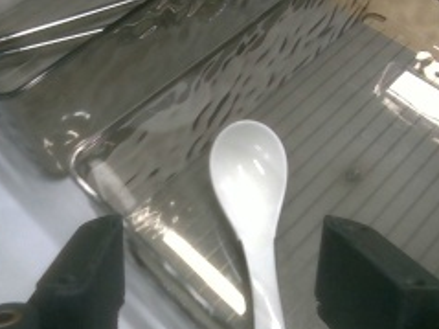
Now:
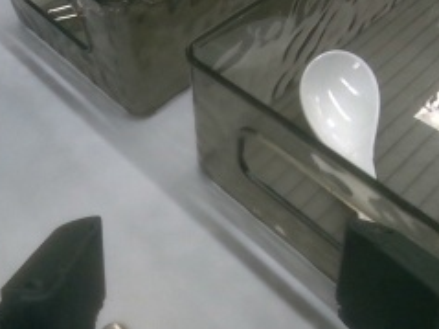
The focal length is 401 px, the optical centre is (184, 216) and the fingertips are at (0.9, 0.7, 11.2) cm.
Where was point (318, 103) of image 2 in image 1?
[227, 176]
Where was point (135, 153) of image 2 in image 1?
[47, 219]
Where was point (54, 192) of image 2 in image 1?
out of view
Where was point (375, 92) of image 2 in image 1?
[283, 163]
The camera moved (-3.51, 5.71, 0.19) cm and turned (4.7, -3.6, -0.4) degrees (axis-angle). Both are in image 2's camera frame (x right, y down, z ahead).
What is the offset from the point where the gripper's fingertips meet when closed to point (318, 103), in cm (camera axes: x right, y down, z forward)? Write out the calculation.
In image 1: (227, 176)
Lens distortion: small
With the camera's turn undone = (227, 176) rotated by (-4.7, 3.6, 0.4) degrees = (253, 209)
Parallax in y = 209 - 103 = 106 px
Pixels from centre = 209 - 216 = -7 px
Depth = (focal length × move down - pixels from centre × move ahead) / parallax = (401 × 5.71 - (-7) × 0.19) / 106 = (2289.71 - (-1.33)) / 106 = 2291.04 / 106 = 21.6 cm
Right of the camera = (x - centre x) × depth / focal length = (318 - 184) × 21.6 / 401 = 7.2 cm
Down from the camera = (y - centre y) × depth / focal length = (103 - 216) × 21.6 / 401 = -6.1 cm
Offset = (right, down, depth) - fingertips = (7.2, -6.1, 21.6) - (0.9, 0.7, 11.2) = (6.3, -6.8, 10.4) cm
Is that point where the fingertips would close? no
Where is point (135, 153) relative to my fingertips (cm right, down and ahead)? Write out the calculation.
In image 1: (47, 219)
Lens distortion: small
With the camera's turn undone = (47, 219) rotated by (-4.7, 3.6, 0.4) degrees = (74, 251)
Parallax in y = 251 - 153 = 98 px
Pixels from centre = 251 - 216 = 35 px
Depth = (focal length × move down - pixels from centre × move ahead) / parallax = (401 × 5.71 - 35 × 0.19) / 98 = (2289.71 - 6.65) / 98 = 2283.06 / 98 = 23.3 cm
Right of the camera = (x - centre x) × depth / focal length = (135 - 184) × 23.3 / 401 = -2.8 cm
Down from the camera = (y - centre y) × depth / focal length = (153 - 216) × 23.3 / 401 = -3.7 cm
Offset = (right, down, depth) - fingertips = (-2.8, -3.7, 23.3) - (0.9, 0.7, 11.2) = (-3.7, -4.4, 12.1) cm
Is that point where the fingertips would close? no
